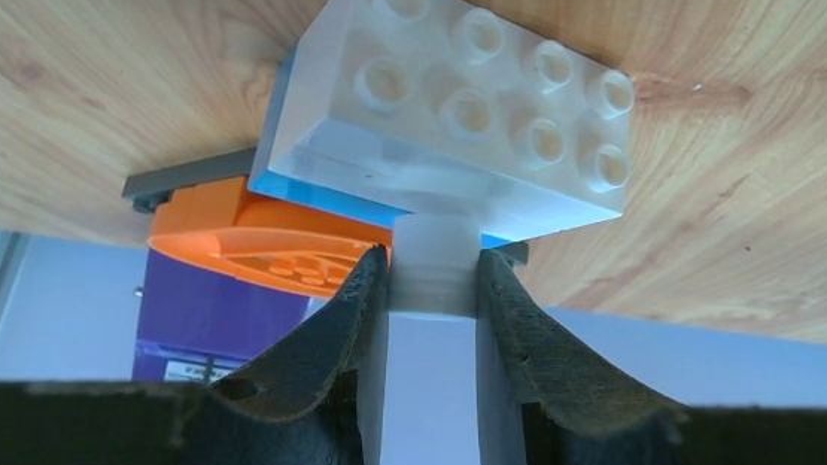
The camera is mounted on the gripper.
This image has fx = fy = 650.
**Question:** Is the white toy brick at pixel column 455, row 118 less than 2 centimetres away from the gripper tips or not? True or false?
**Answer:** False.

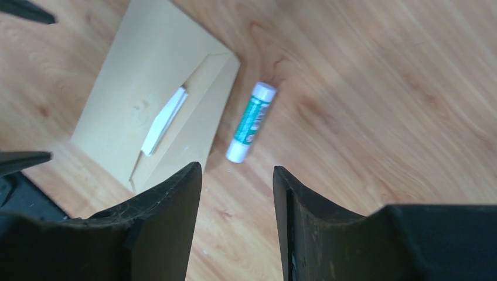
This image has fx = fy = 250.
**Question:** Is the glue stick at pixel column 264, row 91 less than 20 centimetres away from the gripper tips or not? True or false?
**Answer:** True.

